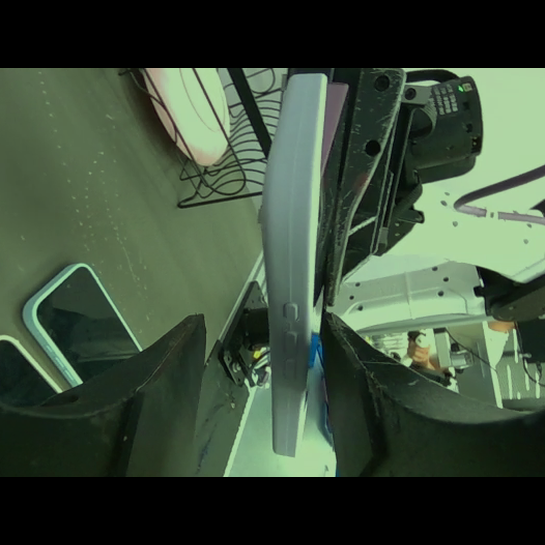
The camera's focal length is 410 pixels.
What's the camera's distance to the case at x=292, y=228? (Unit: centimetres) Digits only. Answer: 9
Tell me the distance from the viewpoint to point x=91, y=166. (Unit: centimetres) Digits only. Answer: 39
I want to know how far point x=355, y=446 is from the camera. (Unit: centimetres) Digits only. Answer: 9
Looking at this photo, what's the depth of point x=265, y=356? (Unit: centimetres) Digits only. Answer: 66
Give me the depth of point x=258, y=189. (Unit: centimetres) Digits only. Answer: 84
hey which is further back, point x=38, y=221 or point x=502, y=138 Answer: point x=502, y=138
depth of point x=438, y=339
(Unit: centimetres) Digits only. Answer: 111
